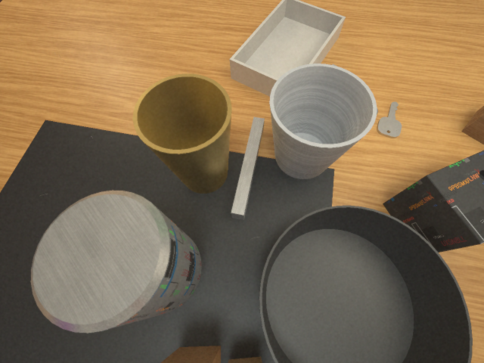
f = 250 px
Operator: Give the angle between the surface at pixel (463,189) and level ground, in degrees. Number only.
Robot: 0
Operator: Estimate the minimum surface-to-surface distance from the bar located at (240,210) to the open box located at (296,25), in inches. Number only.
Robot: 1.8
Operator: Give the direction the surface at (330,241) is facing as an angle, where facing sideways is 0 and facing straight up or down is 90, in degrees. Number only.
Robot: 90
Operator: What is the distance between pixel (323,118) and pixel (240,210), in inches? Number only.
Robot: 5.0
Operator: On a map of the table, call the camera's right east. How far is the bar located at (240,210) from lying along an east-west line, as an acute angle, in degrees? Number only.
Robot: 78
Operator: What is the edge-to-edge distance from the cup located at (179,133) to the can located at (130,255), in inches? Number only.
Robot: 1.3
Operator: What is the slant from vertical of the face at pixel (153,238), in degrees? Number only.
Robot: 90
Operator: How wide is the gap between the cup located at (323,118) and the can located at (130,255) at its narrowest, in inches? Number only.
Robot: 4.1
